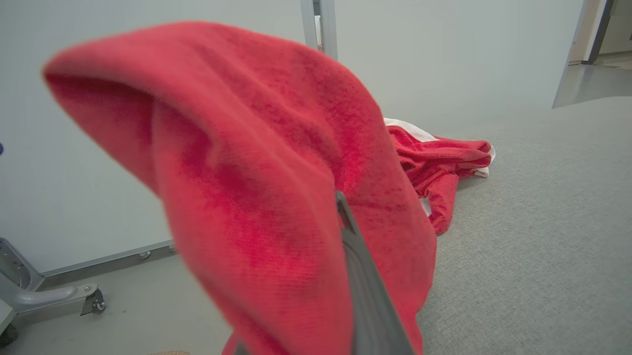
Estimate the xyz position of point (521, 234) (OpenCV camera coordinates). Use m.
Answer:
(0.234, 0.066, 0.268)

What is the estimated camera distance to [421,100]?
2.660 feet

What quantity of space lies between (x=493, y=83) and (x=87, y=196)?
1.352 m

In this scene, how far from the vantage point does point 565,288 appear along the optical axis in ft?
0.691

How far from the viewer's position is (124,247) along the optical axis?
746mm

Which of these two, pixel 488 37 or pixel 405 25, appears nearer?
pixel 405 25

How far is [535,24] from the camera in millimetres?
796

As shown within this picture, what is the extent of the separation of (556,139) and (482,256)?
36.1cm

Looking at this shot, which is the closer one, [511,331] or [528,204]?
[511,331]

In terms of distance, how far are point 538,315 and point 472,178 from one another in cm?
21.4

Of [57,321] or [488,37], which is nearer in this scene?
[57,321]

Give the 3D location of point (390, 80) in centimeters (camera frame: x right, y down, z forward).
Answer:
(23.3, -29.9, 75.1)

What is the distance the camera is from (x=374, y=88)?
74.8cm

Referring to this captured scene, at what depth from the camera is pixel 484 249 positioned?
0.262 meters

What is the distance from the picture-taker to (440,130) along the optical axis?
0.887 meters

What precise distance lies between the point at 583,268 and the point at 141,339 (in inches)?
33.16

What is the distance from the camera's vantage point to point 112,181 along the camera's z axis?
65.3 centimetres

